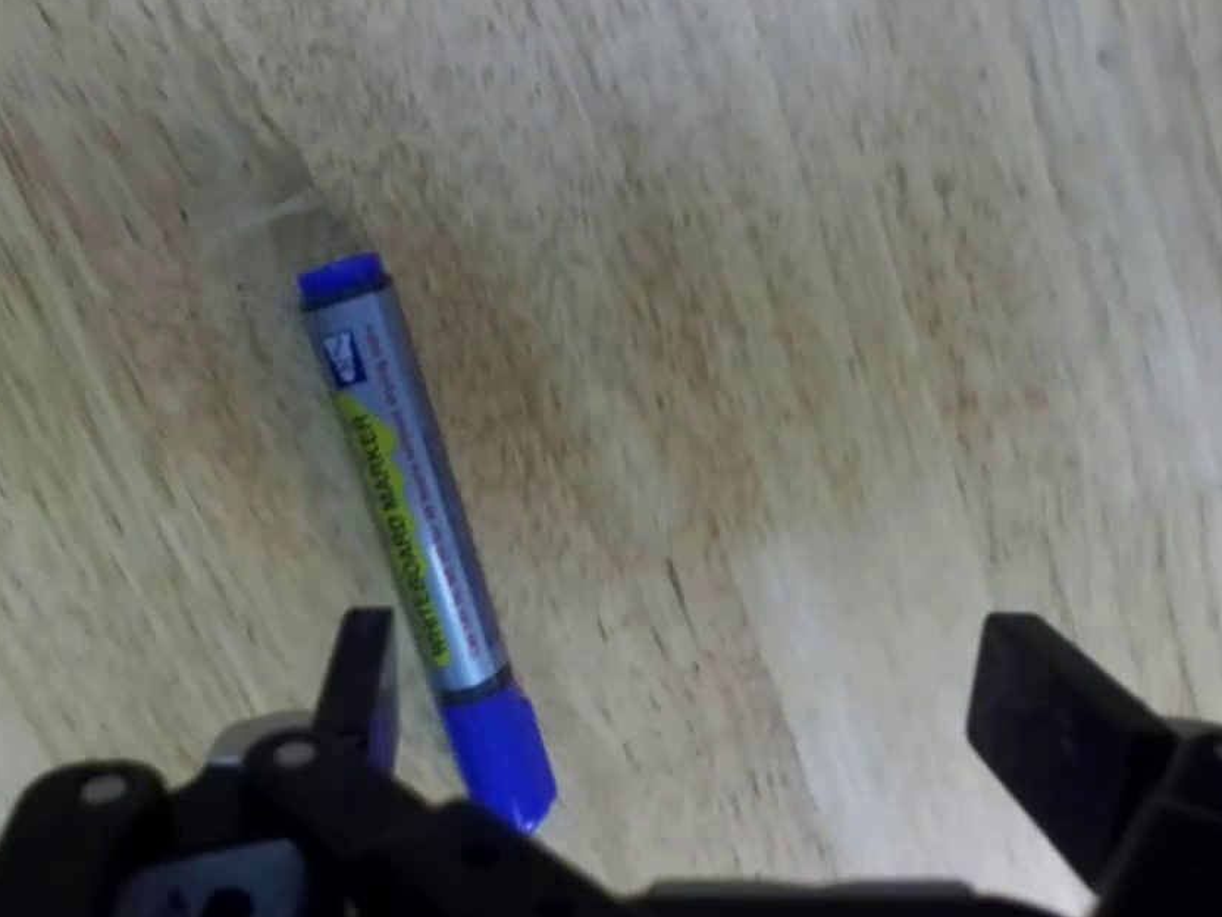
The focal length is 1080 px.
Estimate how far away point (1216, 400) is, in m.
0.222
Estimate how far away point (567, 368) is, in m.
0.224
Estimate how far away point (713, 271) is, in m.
0.218
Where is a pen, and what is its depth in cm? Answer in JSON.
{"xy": [425, 520], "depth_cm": 21.5}
